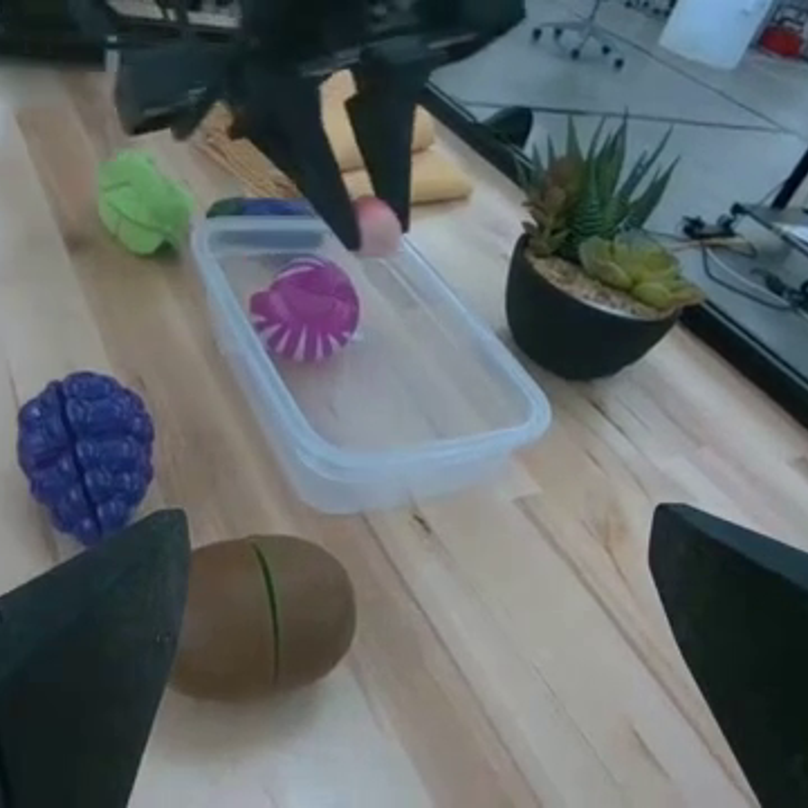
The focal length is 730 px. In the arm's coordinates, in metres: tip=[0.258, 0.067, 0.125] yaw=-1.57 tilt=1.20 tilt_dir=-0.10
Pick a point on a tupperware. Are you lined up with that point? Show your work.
Tupperware: pixel (396, 427)
Going straight down, the gripper lands: below the picture
Offset right in the picture ≈ 0.054 m
Offset up in the picture ≈ 0.195 m
Picture right, in the arm's axes = (cos(yaw), sin(yaw)) = (cos(-1.57), sin(-1.57)) = (0.001, -1.000)
Picture up, in the arm's axes = (-sin(yaw), cos(yaw)) = (1.000, 0.001)
Move = offset right · picture right + offset up · picture up = 0.054 · (0.001, -1.000) + 0.195 · (1.000, 0.001) = (0.195, -0.054) m
Target = tip + move = (0.258, 0.067) + (0.195, -0.054) = (0.453, 0.013) m
Distance to move = √(0.195² + (-0.054)²) = 0.202 m
Lined up (within 0.02 m)? 0.202 ≥ 0.02, so no
